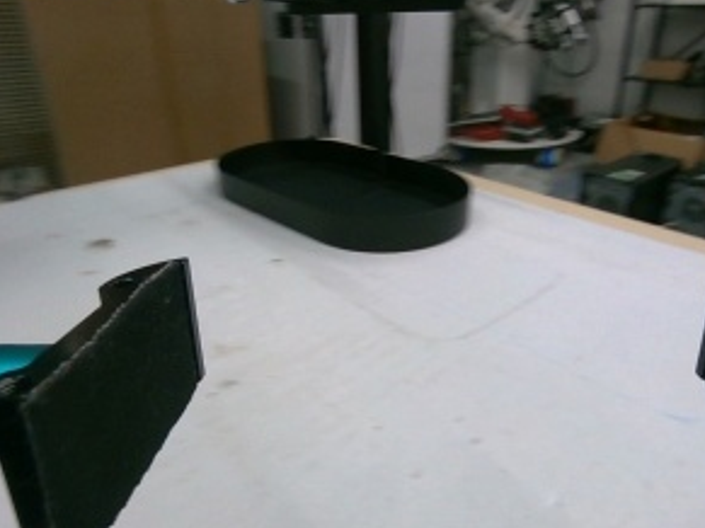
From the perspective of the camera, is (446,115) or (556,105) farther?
(556,105)

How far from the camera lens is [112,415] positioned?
69 mm

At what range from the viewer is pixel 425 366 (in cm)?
27.9

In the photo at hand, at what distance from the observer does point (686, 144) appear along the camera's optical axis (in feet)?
7.080

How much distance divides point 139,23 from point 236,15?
35.0 centimetres

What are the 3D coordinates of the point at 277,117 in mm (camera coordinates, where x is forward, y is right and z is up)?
(2666, -371, 736)

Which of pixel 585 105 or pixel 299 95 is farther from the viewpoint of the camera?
pixel 585 105

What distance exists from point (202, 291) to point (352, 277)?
4.05 inches

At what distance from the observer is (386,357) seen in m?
0.289

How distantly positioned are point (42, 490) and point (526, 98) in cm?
368.2

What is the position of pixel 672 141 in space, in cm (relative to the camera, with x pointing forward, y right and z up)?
(223.1, 142.7, 54.6)

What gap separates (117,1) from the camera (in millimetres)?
1688

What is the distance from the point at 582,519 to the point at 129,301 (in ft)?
0.616

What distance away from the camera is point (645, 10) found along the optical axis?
296.0cm

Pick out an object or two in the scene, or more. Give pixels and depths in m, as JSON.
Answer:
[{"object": "tray", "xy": [345, 192], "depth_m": 0.545}]

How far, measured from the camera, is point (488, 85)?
3.253 meters

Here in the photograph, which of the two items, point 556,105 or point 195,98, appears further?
point 556,105

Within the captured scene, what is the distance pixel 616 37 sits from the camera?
310.0 centimetres
